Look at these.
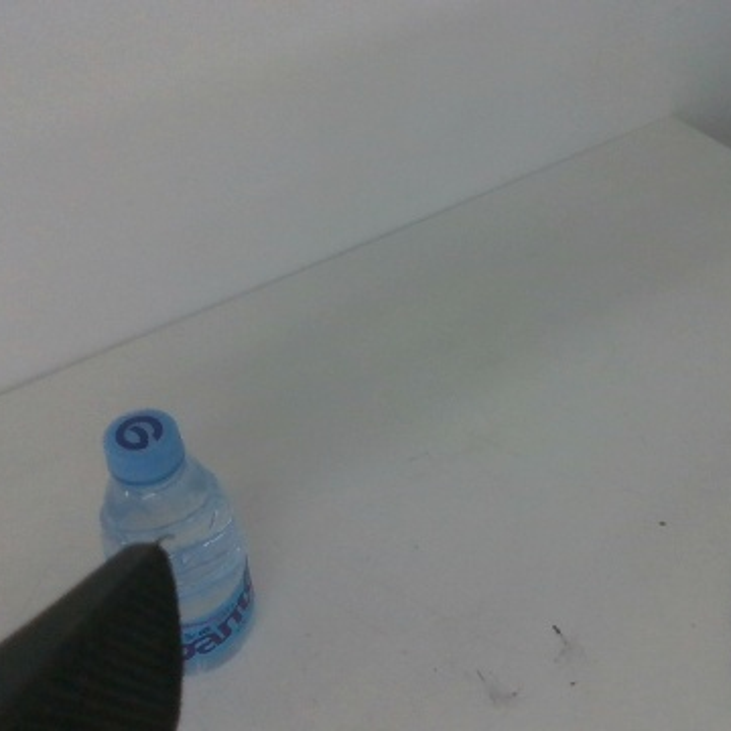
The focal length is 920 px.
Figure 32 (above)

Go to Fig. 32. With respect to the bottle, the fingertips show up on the right side of the frame.
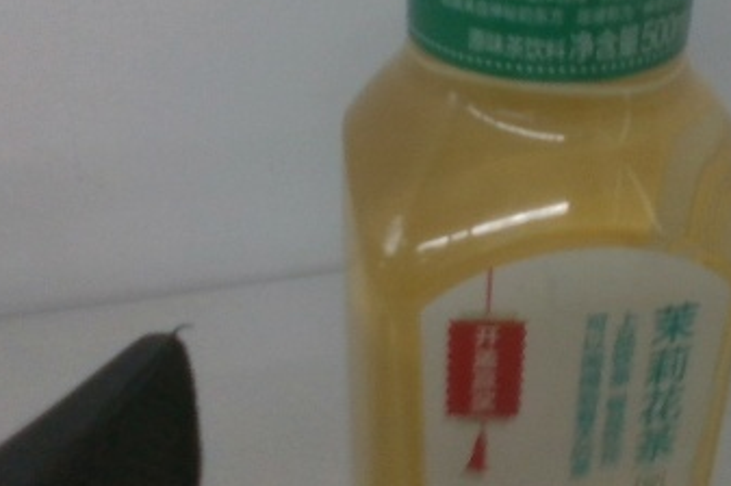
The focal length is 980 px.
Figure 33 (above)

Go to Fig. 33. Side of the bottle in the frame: right.
